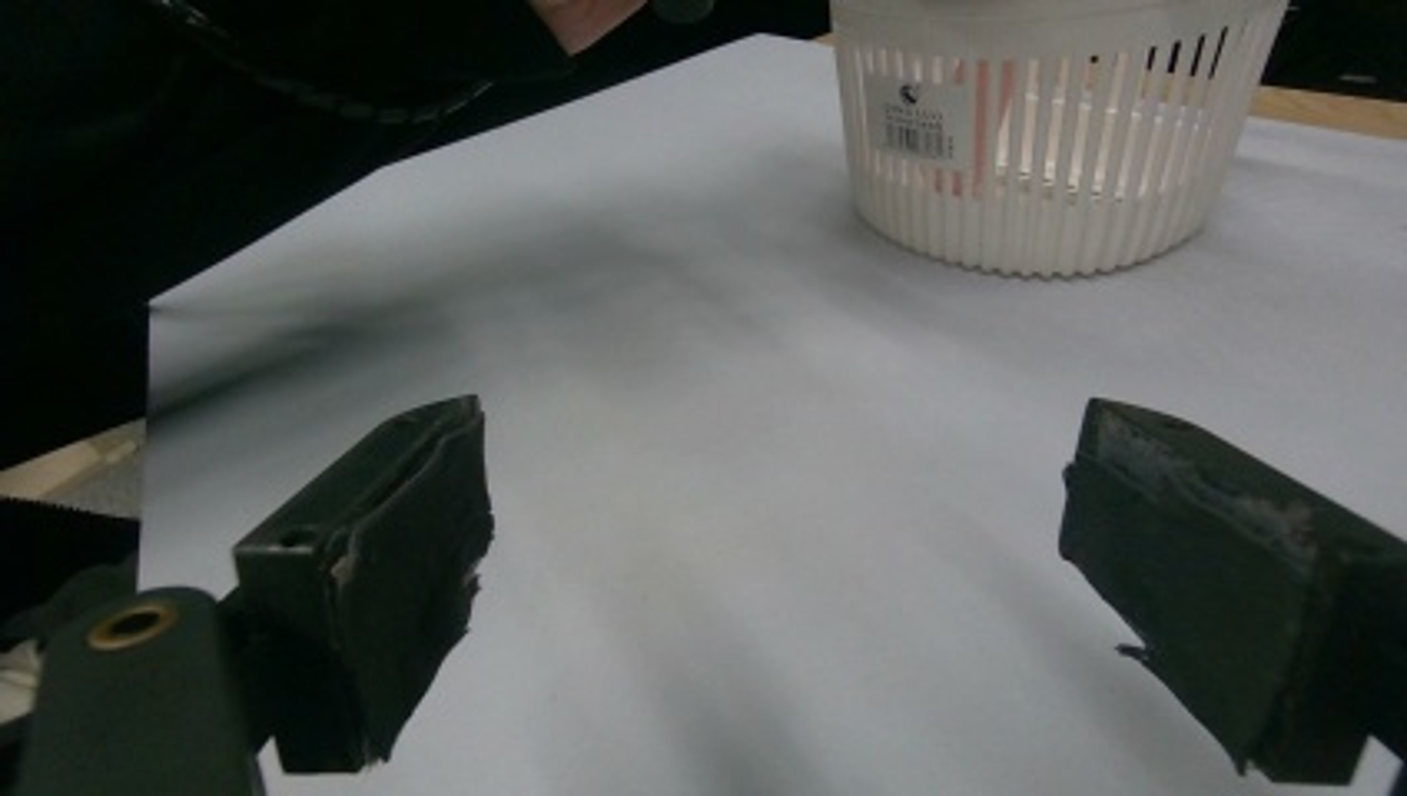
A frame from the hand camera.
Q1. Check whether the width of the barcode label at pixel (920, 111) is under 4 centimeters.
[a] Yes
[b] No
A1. a

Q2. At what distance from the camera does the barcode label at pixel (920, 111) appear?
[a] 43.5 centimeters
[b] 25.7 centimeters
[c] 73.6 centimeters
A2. b

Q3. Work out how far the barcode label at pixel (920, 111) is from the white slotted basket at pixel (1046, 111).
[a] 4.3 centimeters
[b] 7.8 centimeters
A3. a

